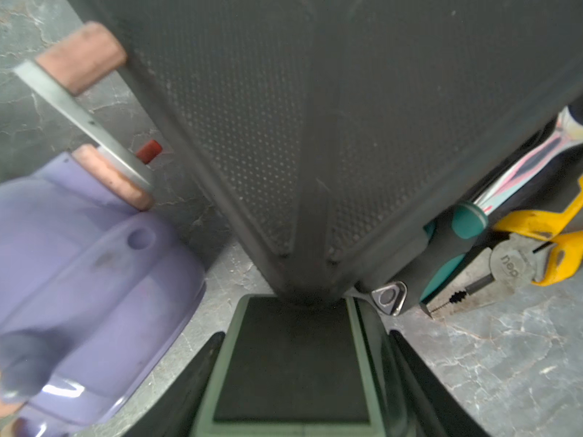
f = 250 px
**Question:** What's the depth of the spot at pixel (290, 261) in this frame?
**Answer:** approx. 7.0 cm

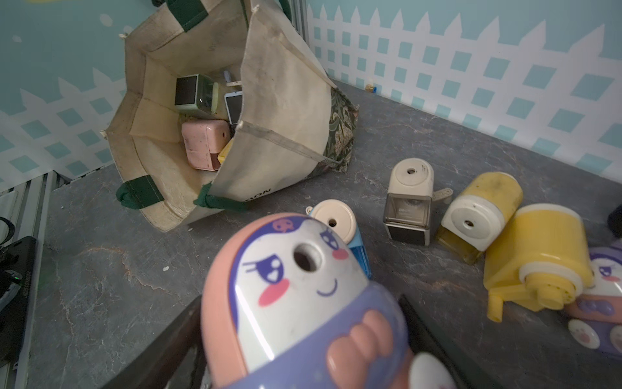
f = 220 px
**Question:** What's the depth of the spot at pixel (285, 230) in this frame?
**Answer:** approx. 7.9 cm

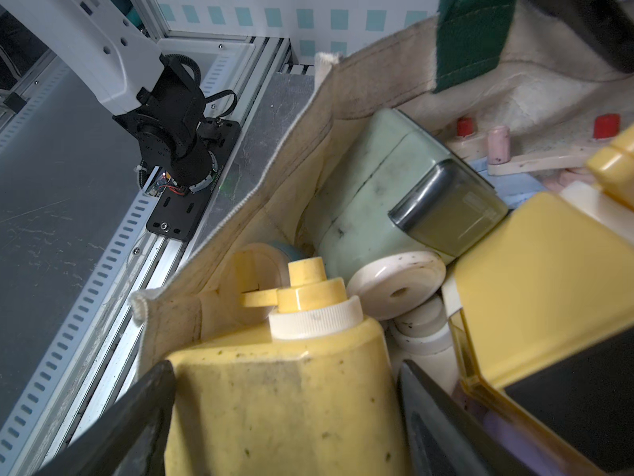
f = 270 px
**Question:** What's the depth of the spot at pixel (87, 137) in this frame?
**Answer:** approx. 42.9 cm

